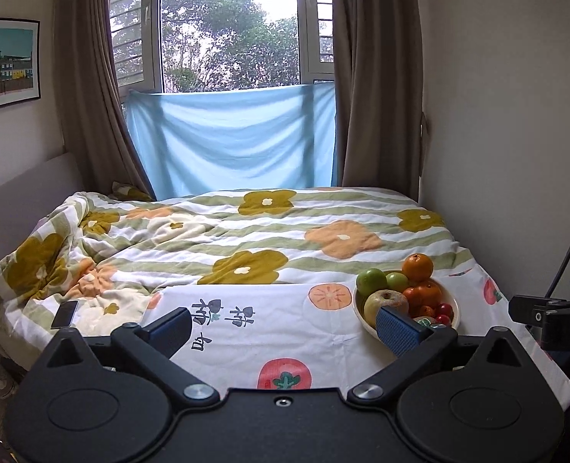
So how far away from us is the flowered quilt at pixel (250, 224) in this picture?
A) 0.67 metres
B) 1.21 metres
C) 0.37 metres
B
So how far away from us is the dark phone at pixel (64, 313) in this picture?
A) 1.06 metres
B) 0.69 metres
B
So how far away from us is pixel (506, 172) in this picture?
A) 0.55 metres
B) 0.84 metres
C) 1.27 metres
B
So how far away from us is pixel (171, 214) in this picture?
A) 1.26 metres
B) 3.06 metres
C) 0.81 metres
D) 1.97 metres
A
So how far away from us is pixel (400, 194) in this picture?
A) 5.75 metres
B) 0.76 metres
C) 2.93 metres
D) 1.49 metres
D
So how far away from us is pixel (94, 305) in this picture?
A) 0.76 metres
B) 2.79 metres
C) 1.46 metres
A
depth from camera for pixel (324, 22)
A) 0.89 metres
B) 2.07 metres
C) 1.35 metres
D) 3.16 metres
C
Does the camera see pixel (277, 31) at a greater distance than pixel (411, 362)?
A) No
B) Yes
B
